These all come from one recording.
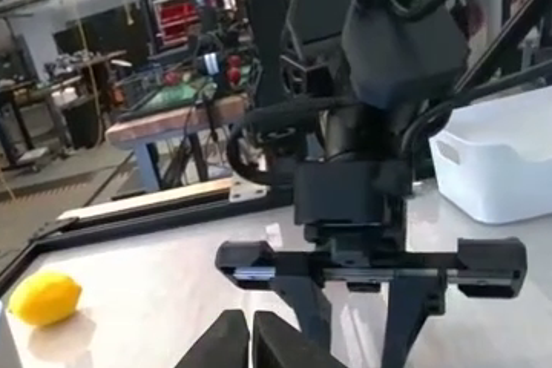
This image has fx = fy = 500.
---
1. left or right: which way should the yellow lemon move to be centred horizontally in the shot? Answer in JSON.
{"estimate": "right"}
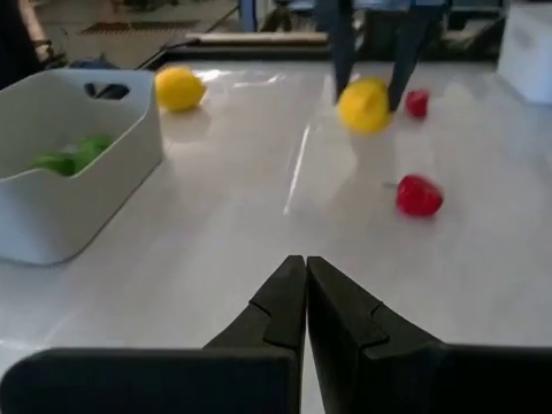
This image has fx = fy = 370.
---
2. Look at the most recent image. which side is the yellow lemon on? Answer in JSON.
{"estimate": "right"}
